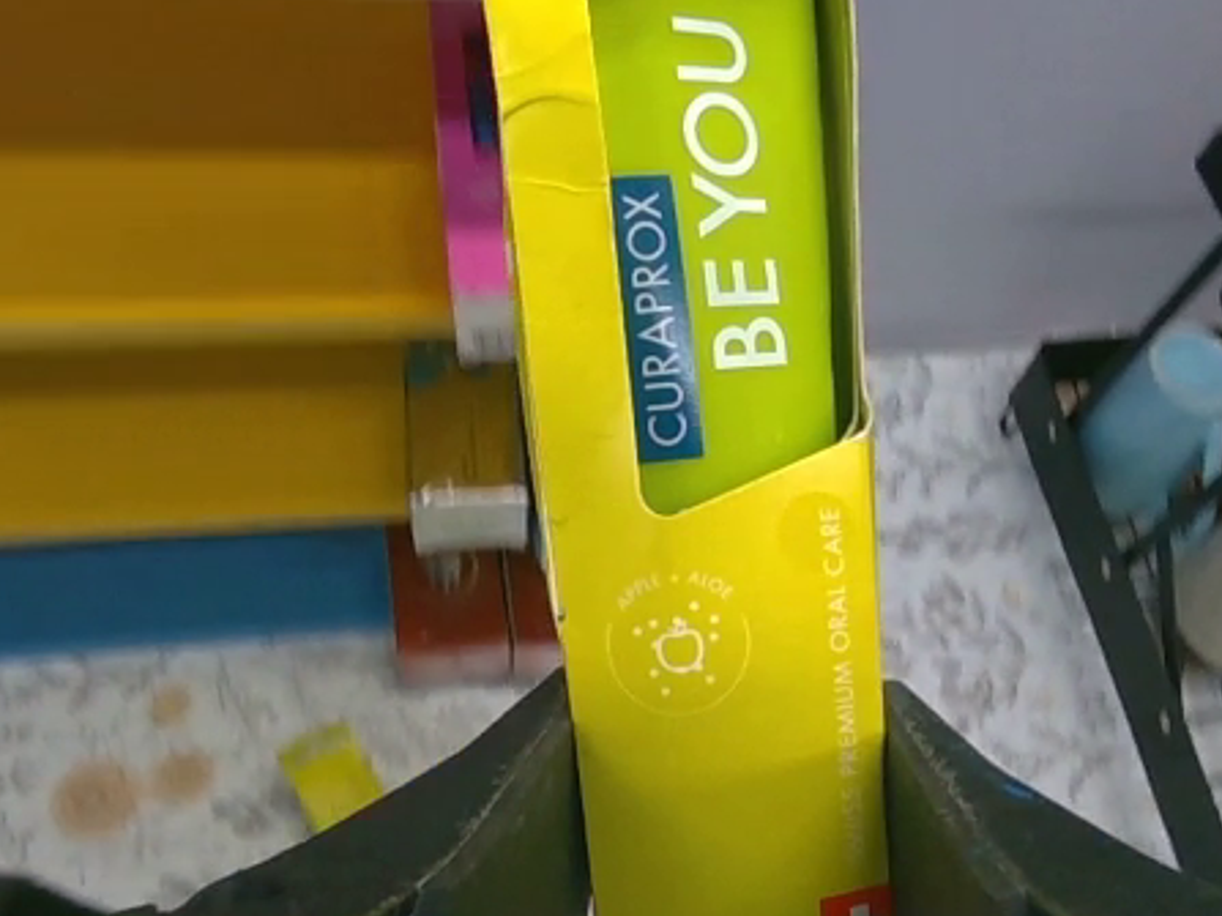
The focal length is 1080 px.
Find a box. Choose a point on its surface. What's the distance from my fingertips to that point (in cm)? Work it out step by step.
Where the fingertips would meet: pixel (734, 697), depth ≈ 14.9 cm
Box: pixel (712, 449), depth ≈ 11.9 cm
Forward = object depth - fingertip depth = 11.9 - 14.9 = -3.0 cm
Right of the fingertips ≈ -0.2 cm
Down from the fingertips ≈ -3.1 cm
Distance = √(forward² + right² + down²) = √((-3.0)² + (-0.2)² + (-3.1)²) = 4.3 cm
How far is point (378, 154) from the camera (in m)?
0.377
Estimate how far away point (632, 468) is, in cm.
11.7
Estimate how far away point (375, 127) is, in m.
0.382
